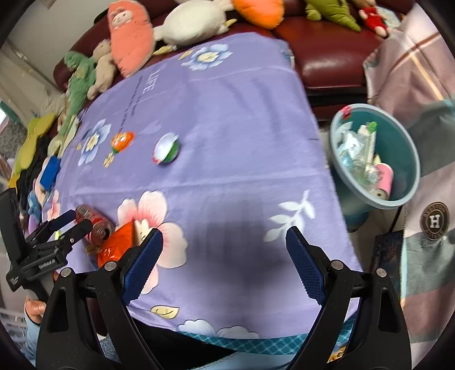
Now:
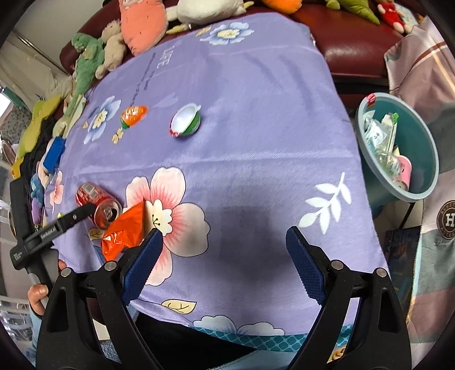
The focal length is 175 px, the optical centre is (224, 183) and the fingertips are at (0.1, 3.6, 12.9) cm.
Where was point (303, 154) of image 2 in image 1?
[269, 175]
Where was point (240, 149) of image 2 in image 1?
[213, 173]
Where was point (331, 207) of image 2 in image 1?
[294, 223]
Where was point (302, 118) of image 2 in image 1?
[269, 141]
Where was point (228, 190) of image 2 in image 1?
[202, 211]
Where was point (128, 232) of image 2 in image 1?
[120, 247]
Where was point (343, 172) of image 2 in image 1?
[307, 189]
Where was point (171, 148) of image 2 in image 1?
[154, 174]
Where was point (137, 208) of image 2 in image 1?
[127, 227]
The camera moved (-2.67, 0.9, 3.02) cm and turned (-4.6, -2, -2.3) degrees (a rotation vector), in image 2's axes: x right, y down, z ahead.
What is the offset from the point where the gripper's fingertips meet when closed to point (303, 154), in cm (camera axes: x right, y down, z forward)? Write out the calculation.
Same point in image 1: (269, 175)
Lens distortion: too large to triangulate
Estimated depth: about 18.9 cm
Right of the camera: about 9.3 cm
Down from the camera: about -3.4 cm
Offset = (right, down, depth) - fingertips = (9.3, -3.4, 18.9) - (0.1, 3.6, 12.9) = (9.2, -7.0, 6.0) cm
Between the fingers? no
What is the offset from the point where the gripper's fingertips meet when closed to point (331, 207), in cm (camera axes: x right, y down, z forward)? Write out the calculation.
Same point in image 1: (294, 223)
Lens distortion: too large to triangulate
Estimated depth: about 16.3 cm
Right of the camera: about 11.5 cm
Down from the camera: about 2.6 cm
Offset = (right, down, depth) - fingertips = (11.5, 2.6, 16.3) - (0.1, 3.6, 12.9) = (11.4, -1.0, 3.4) cm
Between the fingers? no
